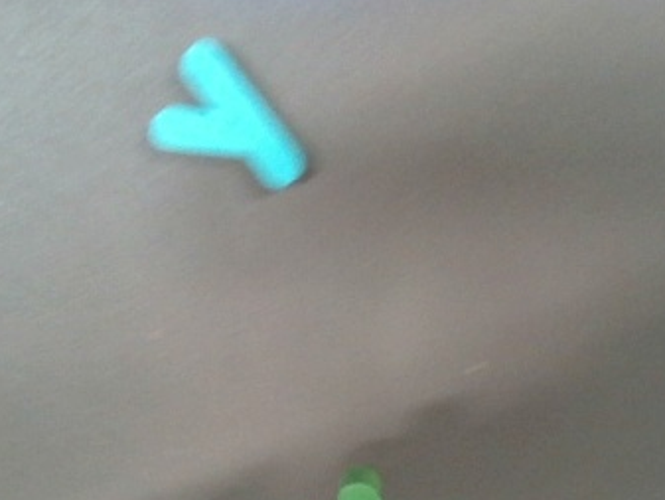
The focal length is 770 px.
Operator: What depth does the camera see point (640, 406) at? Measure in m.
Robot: 0.189m.
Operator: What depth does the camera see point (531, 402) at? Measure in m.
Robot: 0.189m.
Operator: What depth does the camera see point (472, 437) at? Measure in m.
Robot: 0.191m.
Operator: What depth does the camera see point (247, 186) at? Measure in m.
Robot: 0.181m.
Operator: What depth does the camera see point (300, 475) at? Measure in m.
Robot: 0.193m.
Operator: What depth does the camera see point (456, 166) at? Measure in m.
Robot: 0.179m.
